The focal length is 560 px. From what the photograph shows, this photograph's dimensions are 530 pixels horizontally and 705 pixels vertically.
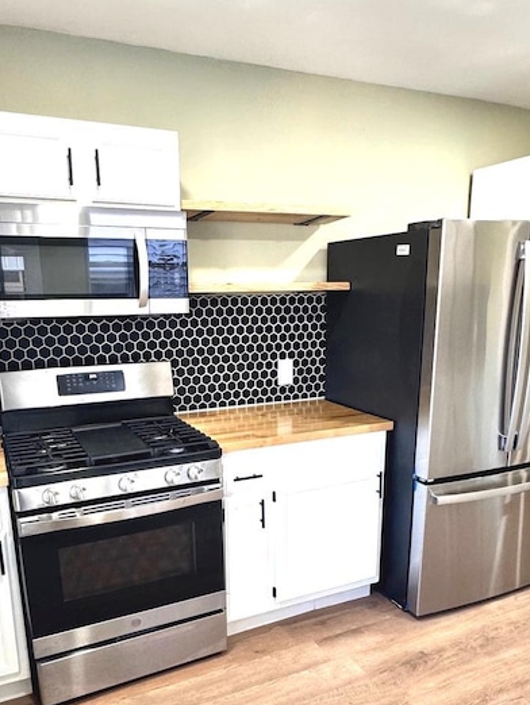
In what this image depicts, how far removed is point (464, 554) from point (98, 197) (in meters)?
2.27

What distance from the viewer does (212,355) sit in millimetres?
2875

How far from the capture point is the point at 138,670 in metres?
2.09

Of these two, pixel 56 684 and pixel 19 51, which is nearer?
pixel 56 684

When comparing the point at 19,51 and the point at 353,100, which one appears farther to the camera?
the point at 353,100

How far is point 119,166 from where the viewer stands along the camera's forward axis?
2.25m

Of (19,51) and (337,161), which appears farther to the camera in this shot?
(337,161)

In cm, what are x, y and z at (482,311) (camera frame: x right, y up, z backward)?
(93, 16, -252)

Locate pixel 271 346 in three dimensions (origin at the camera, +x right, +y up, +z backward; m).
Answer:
(0.03, 0.02, -3.04)

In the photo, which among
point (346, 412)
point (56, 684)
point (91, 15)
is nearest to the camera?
point (56, 684)

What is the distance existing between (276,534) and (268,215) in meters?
1.48

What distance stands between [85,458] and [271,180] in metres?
1.71

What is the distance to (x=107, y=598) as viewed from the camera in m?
2.01

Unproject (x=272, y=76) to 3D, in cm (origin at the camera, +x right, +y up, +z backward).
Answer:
(3, 131, -293)

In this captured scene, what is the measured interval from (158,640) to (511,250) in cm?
221

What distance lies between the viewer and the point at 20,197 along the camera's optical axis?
2.11m

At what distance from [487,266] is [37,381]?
78.2 inches

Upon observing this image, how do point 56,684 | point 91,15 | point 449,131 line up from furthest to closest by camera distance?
point 449,131, point 91,15, point 56,684

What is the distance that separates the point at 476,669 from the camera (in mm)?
2230

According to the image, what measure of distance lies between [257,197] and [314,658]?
2.20 meters

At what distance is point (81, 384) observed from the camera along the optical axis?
8.10 feet

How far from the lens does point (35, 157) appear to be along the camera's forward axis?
83.6 inches

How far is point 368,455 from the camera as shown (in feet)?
8.68
